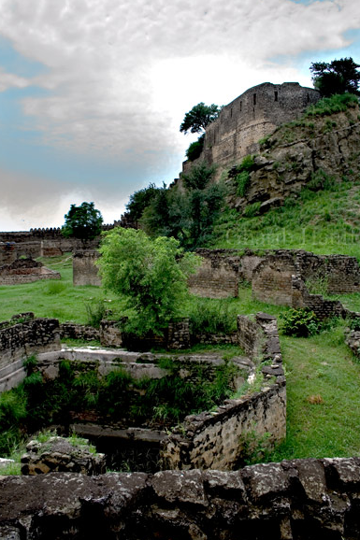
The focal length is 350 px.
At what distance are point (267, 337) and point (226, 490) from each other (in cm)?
580

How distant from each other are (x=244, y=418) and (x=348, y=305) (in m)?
9.57

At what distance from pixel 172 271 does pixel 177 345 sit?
6.97 ft

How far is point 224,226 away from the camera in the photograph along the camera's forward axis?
97.1 feet

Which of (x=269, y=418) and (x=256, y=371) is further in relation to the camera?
(x=256, y=371)

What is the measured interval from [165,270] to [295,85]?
3513 cm

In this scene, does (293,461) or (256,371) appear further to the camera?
(256,371)

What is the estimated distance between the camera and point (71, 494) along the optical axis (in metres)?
2.63

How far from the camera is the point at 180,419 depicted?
8.60 metres

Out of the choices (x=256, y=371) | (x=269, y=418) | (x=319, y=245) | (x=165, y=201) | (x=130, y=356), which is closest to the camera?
(x=269, y=418)

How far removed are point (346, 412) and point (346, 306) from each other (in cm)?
733

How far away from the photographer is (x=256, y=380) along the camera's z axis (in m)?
6.35

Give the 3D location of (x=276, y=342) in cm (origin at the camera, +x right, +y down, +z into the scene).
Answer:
(221, 166, 797)

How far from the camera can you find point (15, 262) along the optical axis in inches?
1113

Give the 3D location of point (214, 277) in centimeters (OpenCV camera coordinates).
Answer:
(169, 39, 1696)

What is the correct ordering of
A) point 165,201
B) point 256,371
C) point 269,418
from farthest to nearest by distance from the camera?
point 165,201
point 256,371
point 269,418

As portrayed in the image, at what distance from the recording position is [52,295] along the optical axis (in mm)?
18433

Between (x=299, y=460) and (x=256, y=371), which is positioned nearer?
(x=299, y=460)

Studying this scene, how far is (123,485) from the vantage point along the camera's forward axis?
2764mm

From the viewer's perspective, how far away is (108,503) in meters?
2.57

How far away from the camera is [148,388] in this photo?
9035 millimetres

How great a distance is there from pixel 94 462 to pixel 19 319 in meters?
6.99

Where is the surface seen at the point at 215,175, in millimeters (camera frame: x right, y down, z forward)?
(4143, -11073, 40546)
